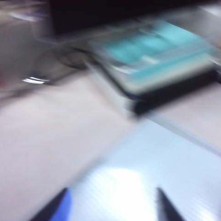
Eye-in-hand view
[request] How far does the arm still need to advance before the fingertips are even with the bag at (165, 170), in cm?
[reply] 21.2 cm
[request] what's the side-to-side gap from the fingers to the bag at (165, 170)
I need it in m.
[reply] 0.066 m to the right
